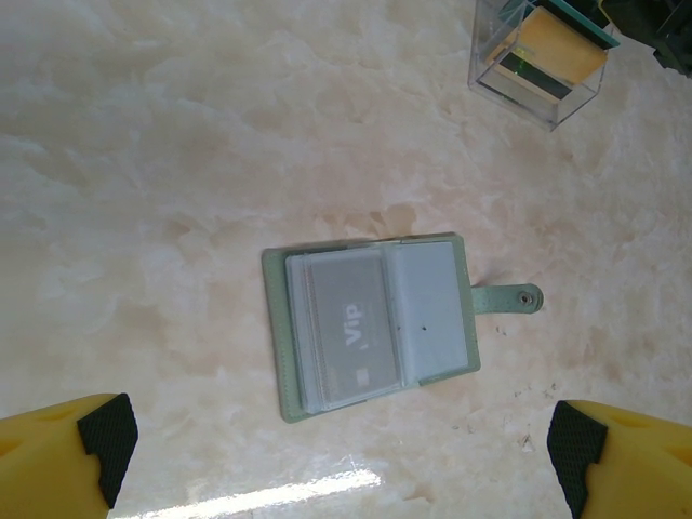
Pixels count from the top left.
- Tell me the distance from the viewpoint to the card holder @ 367,324. Use centimeters. Number only.
= 27.9
- Tell me the distance from the viewpoint to the surface at 480,54. Use centimeters. Number only.
= 36.4
- Tell me the distance from the viewpoint to the surface at 68,140. Use centimeters. Number only.
= 21.9
